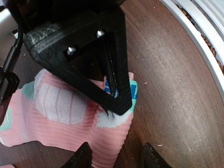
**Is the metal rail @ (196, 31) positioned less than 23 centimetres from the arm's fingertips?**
yes

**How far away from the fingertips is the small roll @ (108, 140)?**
around 1.1 centimetres

